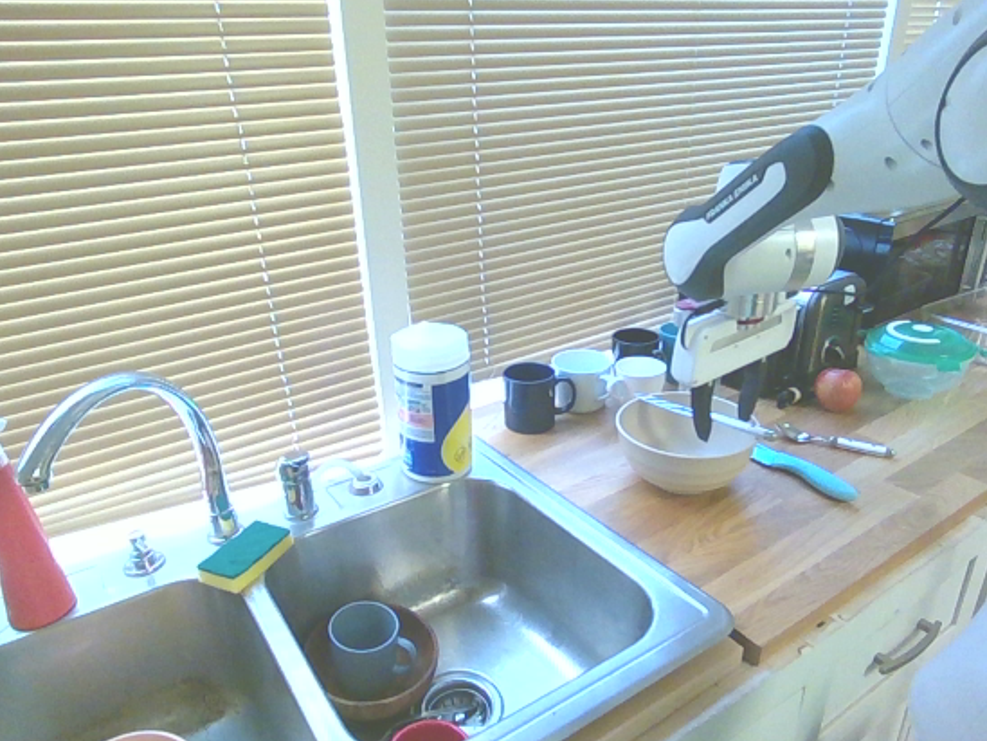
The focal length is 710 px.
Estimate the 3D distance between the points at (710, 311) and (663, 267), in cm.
12.2
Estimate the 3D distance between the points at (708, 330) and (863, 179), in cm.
31.2
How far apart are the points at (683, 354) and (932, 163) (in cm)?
37.4
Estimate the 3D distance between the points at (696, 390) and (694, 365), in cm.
6.5
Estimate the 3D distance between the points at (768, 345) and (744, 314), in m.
0.101
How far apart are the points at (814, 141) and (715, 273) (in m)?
0.172
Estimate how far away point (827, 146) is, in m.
0.542
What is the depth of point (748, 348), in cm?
88.5
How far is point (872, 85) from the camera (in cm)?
52.2
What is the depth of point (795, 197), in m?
0.567
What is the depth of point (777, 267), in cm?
71.0
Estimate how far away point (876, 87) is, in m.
0.515
